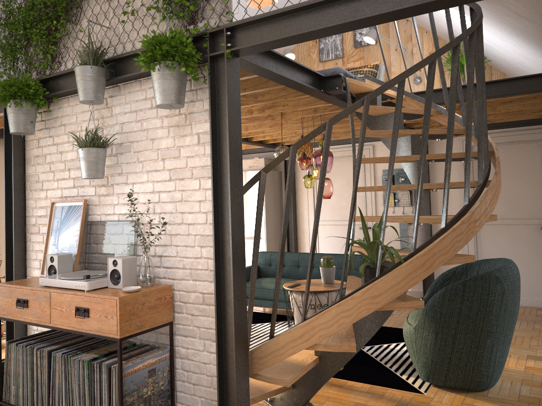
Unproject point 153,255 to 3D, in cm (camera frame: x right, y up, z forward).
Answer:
(-78, -48, 313)

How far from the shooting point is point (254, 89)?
3.81 meters

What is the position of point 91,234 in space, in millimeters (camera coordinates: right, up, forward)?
(-1321, -382, 3449)

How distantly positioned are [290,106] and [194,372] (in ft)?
8.80

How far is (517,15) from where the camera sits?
347 cm

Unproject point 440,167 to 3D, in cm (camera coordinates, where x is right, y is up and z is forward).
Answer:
(243, 22, 673)

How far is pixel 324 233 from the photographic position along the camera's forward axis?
25.1 ft

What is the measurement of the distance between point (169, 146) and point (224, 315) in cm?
114

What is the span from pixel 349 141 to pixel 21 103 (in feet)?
16.1

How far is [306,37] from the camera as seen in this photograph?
253cm

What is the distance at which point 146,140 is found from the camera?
3.19m

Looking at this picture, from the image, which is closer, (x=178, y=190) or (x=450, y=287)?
(x=178, y=190)

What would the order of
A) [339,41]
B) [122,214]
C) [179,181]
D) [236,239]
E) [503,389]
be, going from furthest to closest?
1. [339,41]
2. [503,389]
3. [122,214]
4. [179,181]
5. [236,239]

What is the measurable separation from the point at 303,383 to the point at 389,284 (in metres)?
1.09

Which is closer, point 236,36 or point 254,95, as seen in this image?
point 236,36

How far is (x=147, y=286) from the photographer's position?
2934 millimetres

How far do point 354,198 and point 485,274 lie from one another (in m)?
1.42

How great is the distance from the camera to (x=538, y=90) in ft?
13.4

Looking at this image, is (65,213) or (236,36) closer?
(236,36)

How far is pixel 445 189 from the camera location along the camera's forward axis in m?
2.82

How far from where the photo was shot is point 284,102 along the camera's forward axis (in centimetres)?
468

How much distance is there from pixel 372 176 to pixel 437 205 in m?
1.04

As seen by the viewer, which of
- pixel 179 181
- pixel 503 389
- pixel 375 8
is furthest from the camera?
pixel 503 389
